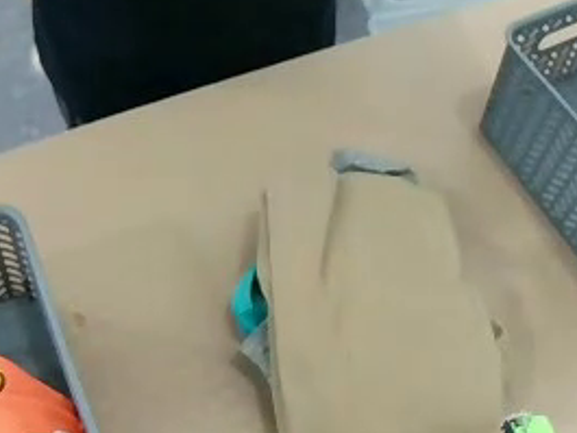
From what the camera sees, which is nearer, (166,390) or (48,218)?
(166,390)

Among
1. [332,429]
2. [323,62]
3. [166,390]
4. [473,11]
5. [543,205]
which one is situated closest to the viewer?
[332,429]

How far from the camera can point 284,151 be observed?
72.6 centimetres

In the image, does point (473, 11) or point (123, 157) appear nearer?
point (123, 157)

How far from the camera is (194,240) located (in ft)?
2.20

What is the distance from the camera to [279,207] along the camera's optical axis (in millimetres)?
590

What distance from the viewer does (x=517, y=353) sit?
0.65 metres

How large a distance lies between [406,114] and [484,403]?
12.25 inches

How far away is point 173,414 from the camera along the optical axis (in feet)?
1.93

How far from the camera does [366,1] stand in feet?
6.43

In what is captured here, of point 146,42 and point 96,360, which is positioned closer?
point 96,360

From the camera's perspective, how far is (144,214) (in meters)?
0.68

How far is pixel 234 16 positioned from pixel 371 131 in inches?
7.25

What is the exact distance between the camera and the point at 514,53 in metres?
0.66

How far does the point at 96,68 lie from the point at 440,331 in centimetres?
45.4

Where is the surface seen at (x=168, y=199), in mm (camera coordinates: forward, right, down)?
(687, -105, -15)

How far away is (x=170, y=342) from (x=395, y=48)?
39.2cm

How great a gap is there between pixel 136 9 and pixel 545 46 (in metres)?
0.40

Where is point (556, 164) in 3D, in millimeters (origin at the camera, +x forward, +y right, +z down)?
(675, 238, -43)

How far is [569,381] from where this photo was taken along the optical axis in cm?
63.7

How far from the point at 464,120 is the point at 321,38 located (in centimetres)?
22.5

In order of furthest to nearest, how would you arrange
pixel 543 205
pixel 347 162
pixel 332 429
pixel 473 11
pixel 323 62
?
1. pixel 473 11
2. pixel 323 62
3. pixel 543 205
4. pixel 347 162
5. pixel 332 429

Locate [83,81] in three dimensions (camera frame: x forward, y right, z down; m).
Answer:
(0.825, -0.221, -0.144)
